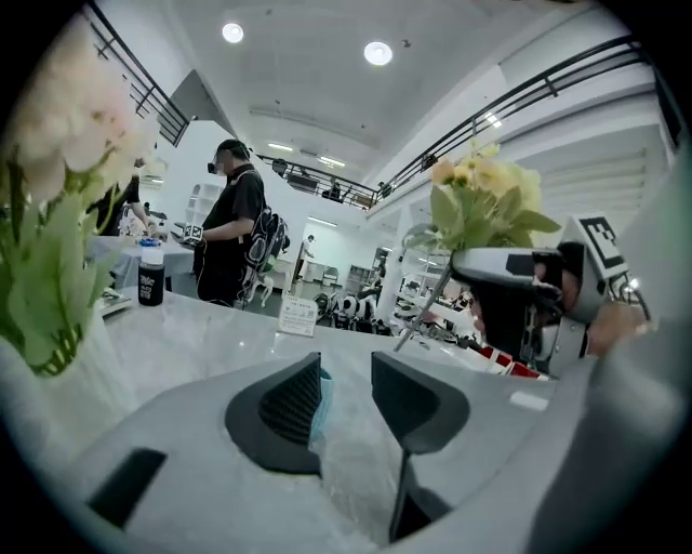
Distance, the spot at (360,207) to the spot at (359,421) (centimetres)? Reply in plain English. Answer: The straight-line distance between the spot at (360,207) and the spot at (359,421) is 584 cm.
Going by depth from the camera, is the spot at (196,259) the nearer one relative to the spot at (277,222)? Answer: yes
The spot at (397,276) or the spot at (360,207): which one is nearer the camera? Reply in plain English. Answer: Between the spot at (360,207) and the spot at (397,276), the nearer to the camera turns out to be the spot at (397,276).
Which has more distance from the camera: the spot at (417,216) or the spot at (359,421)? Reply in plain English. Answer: Between the spot at (359,421) and the spot at (417,216), the more distant from the lens is the spot at (417,216).
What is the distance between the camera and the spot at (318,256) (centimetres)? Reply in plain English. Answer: The range from the camera to the spot at (318,256) is 583 cm.
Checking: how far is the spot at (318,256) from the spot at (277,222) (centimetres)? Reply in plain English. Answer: Taking depth into account, the spot at (318,256) and the spot at (277,222) are 484 cm apart.
